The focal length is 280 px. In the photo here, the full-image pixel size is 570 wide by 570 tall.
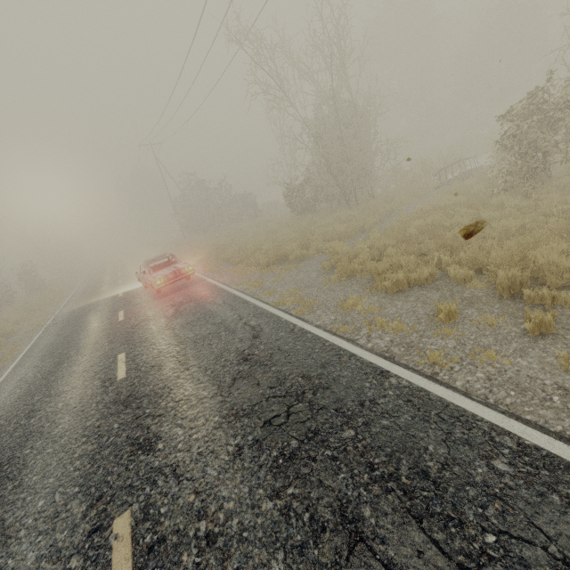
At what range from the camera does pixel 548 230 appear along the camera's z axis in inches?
260

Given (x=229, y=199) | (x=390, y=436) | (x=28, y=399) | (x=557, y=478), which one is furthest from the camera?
(x=229, y=199)

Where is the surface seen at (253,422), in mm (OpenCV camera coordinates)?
(-419, 1825, 3779)

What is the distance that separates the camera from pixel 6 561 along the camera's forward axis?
9.92 feet

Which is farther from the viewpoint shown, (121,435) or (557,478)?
(121,435)

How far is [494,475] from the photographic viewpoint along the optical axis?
96.3 inches

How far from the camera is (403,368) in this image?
401 cm

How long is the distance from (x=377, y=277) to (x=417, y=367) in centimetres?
316

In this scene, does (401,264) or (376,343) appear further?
(401,264)

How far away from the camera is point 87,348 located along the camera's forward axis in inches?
339

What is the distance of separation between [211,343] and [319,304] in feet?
8.99

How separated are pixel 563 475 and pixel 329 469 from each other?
75.7 inches

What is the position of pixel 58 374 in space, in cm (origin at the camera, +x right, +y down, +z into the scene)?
(-594, 235, 747)

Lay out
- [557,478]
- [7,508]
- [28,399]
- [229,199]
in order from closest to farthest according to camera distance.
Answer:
[557,478]
[7,508]
[28,399]
[229,199]

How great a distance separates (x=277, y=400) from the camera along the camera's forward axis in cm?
405

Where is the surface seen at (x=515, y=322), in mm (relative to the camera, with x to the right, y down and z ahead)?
(3528, 580, 4367)

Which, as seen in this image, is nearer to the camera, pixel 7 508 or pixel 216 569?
pixel 216 569

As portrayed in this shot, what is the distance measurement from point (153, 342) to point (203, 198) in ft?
91.2

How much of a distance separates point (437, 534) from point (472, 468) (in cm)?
68

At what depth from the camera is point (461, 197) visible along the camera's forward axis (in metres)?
11.4

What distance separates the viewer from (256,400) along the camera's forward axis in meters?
4.18

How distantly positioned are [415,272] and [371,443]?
15.7ft
